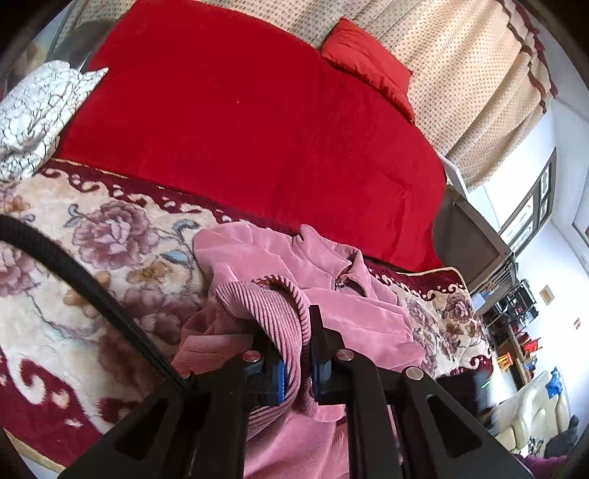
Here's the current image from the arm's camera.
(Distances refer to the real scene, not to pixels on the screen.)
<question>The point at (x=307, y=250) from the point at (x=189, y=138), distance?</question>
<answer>Approximately 34.3 cm.</answer>
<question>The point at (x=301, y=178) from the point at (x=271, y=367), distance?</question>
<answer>Approximately 51.0 cm.</answer>
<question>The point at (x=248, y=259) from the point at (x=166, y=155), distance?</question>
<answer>Approximately 29.6 cm.</answer>
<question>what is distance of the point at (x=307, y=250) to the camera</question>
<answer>Approximately 42.6 cm.</answer>
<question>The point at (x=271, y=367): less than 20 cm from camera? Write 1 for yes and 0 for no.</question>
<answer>1</answer>
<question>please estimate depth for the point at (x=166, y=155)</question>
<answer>Approximately 38.1 cm.</answer>
